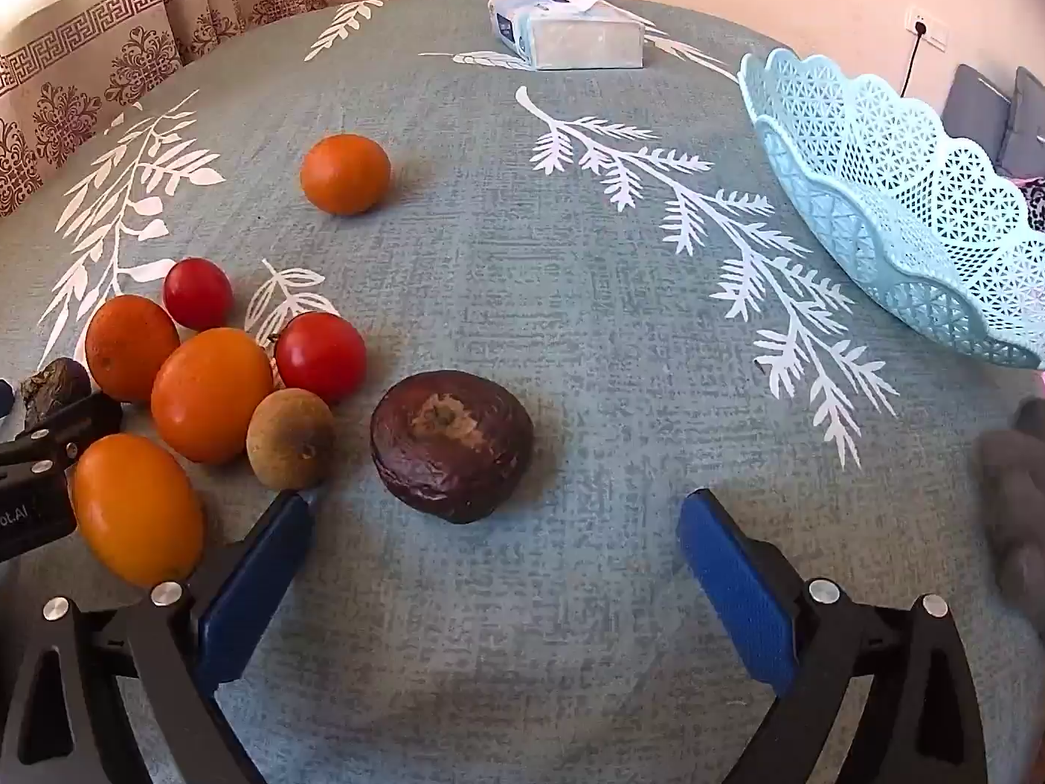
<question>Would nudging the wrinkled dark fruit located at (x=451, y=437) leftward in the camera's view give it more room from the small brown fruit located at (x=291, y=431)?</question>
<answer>no</answer>
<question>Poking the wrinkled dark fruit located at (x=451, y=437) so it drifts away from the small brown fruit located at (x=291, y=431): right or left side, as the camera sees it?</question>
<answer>left</answer>
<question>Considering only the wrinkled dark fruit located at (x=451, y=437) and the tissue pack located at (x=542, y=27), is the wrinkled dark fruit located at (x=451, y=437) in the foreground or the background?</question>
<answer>the foreground</answer>
